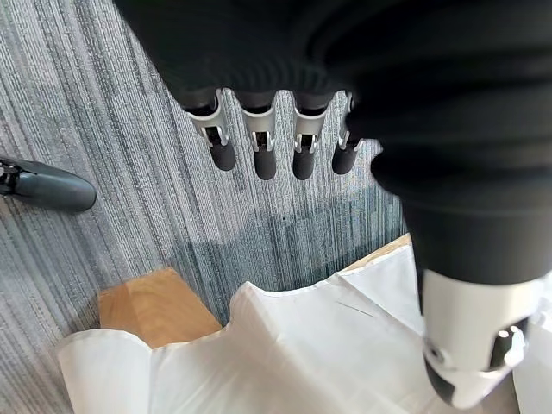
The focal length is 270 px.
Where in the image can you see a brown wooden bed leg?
[156,305]

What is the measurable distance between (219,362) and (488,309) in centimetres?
31.4

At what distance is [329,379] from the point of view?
0.284 meters

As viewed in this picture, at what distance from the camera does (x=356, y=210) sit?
0.892 meters

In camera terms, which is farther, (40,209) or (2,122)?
(40,209)

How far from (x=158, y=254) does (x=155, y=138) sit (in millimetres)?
227

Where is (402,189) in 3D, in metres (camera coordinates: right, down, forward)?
(0.027, -0.007, 0.062)

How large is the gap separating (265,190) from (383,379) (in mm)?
471

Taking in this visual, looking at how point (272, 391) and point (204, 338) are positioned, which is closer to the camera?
point (272, 391)

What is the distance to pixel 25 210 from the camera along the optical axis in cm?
42.4

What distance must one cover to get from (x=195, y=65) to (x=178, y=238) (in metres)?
0.539

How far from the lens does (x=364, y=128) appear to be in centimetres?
6.2

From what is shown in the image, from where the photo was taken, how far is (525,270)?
5.5cm

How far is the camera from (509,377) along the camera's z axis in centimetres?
27.2

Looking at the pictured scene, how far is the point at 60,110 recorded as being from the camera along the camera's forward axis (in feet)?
1.376

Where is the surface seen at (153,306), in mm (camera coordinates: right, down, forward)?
(-209, 137, 439)

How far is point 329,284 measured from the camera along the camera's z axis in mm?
435

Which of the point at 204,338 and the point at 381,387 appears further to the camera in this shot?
the point at 204,338
